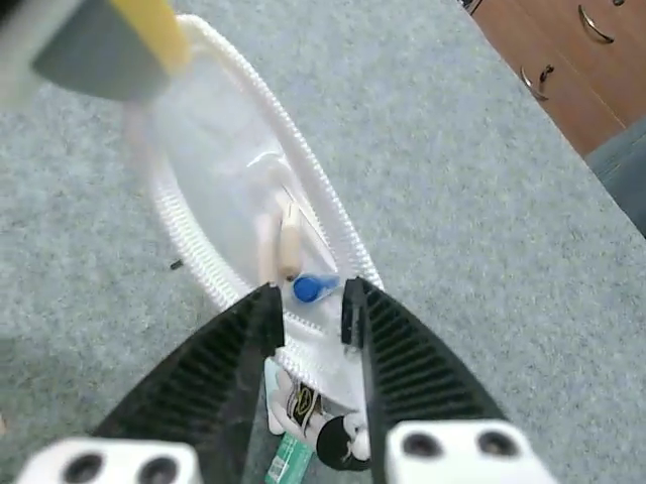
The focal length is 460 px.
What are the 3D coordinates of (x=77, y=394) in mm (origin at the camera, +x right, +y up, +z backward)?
(-133, -86, -255)

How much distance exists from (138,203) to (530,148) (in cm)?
35.3

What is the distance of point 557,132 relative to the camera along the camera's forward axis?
1.497ft

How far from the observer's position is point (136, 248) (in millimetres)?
294

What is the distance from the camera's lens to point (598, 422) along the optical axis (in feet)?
1.132

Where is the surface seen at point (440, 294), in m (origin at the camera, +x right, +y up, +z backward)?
(0.094, -0.042, -0.348)

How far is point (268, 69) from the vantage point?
38.1cm

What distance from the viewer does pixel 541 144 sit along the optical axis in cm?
44.3

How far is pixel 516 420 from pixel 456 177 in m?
0.197

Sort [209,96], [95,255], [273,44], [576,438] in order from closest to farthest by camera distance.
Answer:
[209,96]
[95,255]
[576,438]
[273,44]

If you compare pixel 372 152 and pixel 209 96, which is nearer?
pixel 209 96

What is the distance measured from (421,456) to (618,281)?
0.413 metres

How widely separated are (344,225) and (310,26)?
31.9cm

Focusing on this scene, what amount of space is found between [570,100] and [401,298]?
1.010m

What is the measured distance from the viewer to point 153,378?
94mm

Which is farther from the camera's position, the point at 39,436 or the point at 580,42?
the point at 580,42

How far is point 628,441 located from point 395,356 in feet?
1.163

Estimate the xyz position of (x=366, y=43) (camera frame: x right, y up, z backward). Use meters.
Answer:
(0.046, 0.181, -0.426)

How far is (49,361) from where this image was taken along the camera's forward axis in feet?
0.843

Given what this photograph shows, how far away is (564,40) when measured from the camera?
1.065 meters

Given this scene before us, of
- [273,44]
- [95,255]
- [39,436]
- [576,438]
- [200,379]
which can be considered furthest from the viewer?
[273,44]

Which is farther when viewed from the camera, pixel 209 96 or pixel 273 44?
pixel 273 44

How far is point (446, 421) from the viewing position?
81mm
